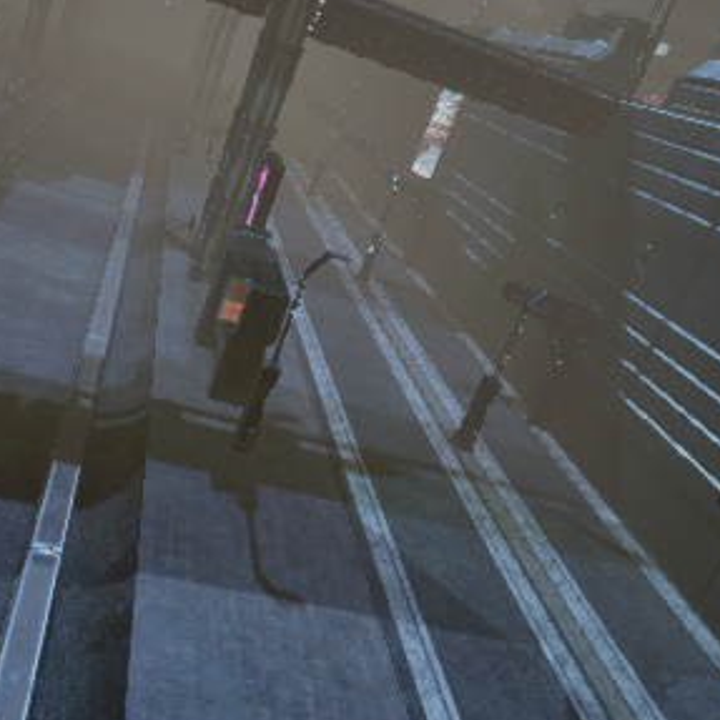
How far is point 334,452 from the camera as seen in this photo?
2267 cm

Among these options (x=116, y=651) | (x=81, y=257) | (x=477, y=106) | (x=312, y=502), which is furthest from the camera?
(x=477, y=106)

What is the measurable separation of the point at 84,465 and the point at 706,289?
1839cm

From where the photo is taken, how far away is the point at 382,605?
17.4m

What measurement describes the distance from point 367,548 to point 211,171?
3694 centimetres

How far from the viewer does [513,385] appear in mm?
33823

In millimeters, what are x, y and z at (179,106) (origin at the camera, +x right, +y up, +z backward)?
(-16964, 23820, -71817)

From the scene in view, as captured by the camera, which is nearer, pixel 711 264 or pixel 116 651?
pixel 116 651

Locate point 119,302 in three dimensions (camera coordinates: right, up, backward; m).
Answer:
(-8.95, 2.23, -29.01)

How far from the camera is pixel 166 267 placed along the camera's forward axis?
102ft

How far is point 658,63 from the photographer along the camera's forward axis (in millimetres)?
60719

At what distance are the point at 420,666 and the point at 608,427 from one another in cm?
1370

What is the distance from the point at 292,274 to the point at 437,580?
795 inches

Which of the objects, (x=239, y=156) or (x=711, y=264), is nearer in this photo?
(x=711, y=264)

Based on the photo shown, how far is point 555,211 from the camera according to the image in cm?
3344

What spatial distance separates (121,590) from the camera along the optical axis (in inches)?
604

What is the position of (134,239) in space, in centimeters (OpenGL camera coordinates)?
(-1047, 566, -3596)

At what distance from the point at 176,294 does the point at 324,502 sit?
39.6ft

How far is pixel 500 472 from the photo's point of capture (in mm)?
25618

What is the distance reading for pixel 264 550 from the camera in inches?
690

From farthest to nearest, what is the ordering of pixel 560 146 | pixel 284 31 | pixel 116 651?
1. pixel 560 146
2. pixel 284 31
3. pixel 116 651

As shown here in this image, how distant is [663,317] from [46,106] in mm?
46634

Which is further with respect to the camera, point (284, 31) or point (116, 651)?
point (284, 31)
